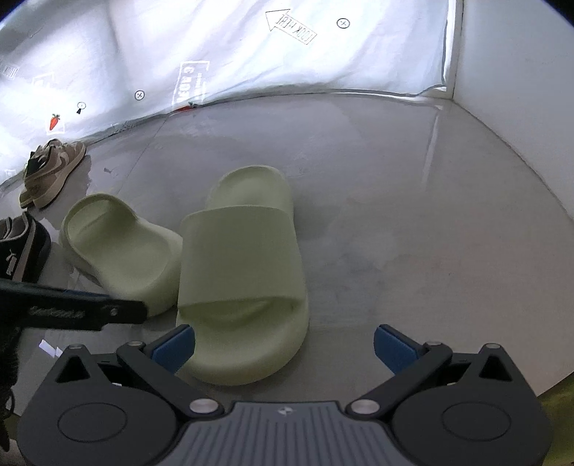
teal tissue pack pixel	No teal tissue pack visible
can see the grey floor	Yes
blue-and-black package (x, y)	Not in view
